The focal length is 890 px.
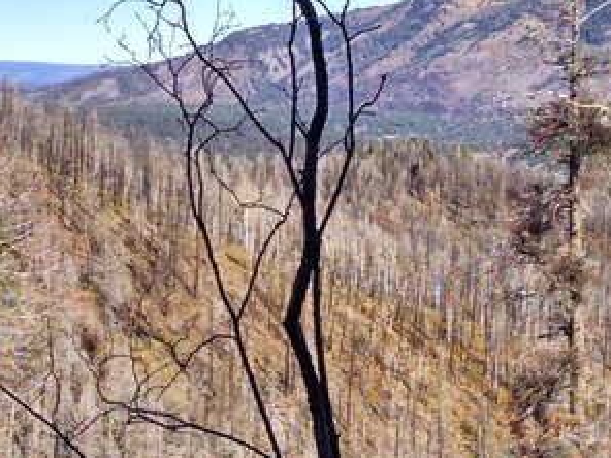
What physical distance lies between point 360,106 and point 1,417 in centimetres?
854

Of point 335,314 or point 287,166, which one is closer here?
point 287,166

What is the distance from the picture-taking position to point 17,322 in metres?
9.51

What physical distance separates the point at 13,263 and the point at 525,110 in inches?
232

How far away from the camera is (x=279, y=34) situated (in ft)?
5.69

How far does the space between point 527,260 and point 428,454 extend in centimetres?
4490

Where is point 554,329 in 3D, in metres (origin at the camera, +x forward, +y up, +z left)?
(10.00, -1.11, -2.74)

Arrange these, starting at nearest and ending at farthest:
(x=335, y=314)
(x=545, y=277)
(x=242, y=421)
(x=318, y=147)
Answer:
(x=318, y=147)
(x=545, y=277)
(x=242, y=421)
(x=335, y=314)

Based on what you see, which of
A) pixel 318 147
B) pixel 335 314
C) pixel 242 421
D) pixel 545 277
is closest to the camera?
pixel 318 147

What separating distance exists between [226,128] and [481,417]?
2359 inches

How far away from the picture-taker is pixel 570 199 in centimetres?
992

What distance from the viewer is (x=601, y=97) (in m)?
9.99

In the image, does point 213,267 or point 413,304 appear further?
point 413,304

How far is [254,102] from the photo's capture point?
2.03 meters

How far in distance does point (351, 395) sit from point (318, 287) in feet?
185

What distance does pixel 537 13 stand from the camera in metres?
10.3

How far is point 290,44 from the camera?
155 cm

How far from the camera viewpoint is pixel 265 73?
6.64 feet

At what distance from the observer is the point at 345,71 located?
1.62 m

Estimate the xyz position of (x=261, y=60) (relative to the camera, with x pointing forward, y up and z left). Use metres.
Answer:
(1.93, 0.36, 0.10)

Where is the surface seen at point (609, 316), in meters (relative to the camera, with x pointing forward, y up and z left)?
(73.99, -7.21, -24.79)

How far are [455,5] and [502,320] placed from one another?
231ft

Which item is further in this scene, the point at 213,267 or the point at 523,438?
the point at 523,438
